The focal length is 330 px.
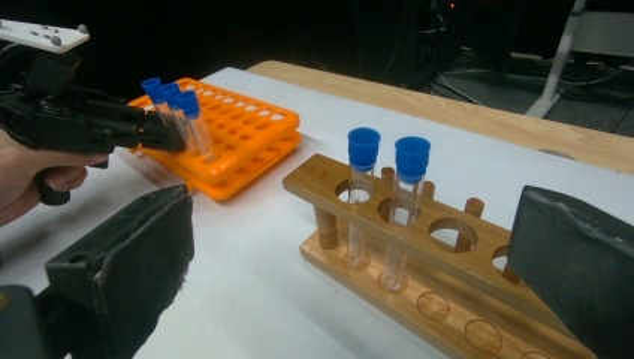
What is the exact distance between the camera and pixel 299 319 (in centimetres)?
22.6

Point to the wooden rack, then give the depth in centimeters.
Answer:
(417, 275), 22.2 centimeters

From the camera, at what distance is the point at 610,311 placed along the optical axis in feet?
0.200

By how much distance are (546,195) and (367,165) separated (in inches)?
3.82

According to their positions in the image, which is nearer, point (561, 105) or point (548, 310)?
point (548, 310)

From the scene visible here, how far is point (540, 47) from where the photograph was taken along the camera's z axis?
1818mm

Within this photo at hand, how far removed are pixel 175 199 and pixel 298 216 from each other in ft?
0.744

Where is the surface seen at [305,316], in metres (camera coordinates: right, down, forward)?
(-0.007, 0.096, 0.227)

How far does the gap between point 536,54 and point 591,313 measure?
2278 millimetres

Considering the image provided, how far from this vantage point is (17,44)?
0.235 metres

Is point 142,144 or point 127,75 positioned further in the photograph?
point 127,75

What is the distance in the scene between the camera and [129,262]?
0.062 m

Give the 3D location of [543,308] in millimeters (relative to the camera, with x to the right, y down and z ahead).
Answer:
(90, 51, 127)

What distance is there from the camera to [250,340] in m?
0.220

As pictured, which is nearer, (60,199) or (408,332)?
(408,332)

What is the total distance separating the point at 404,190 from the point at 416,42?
161.1 cm

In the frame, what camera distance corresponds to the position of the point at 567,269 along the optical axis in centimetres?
7.0

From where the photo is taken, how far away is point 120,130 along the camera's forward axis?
0.895ft
